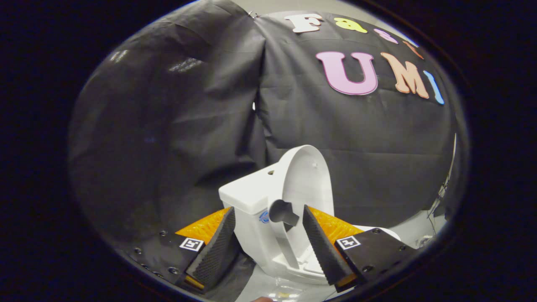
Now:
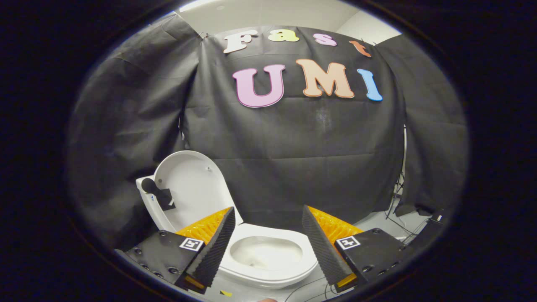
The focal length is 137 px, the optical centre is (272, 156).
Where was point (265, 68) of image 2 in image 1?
[352, 54]
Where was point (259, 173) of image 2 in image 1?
[351, 167]
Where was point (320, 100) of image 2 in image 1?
[407, 97]
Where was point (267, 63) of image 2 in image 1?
[351, 49]
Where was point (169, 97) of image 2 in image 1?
[243, 73]
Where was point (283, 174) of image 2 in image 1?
[374, 169]
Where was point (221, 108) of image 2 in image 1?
[309, 91]
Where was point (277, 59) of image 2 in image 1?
[360, 48]
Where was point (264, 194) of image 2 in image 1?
[350, 189]
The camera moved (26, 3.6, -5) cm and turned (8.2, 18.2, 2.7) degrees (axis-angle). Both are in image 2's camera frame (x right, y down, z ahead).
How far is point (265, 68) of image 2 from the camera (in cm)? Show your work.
Match in image 1: (352, 54)
Lens distortion: too large to triangulate
Depth by eye ≈ 62.7 cm
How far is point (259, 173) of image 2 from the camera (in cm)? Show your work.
Match in image 1: (351, 167)
Lens distortion: too large to triangulate
Depth by eye ≈ 72.4 cm
